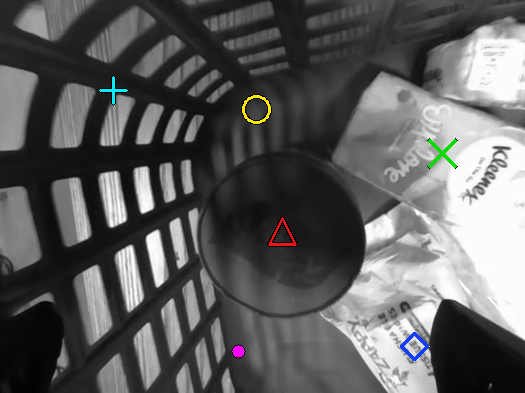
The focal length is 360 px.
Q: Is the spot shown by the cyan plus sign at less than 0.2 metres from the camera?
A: Yes.
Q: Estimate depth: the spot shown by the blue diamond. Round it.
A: About 0.19 metres.
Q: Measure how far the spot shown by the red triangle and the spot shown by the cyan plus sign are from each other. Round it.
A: Straight line: 0.08 metres.
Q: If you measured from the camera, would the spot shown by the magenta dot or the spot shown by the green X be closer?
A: The spot shown by the green X, by the look of it.
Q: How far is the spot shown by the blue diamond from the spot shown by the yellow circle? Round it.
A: Somewhere around 0.16 metres.
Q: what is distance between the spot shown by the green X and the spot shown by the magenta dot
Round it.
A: Roughly 0.17 metres.
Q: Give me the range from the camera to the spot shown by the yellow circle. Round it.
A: The camera is 0.21 metres from the spot shown by the yellow circle.
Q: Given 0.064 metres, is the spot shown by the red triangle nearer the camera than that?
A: No.
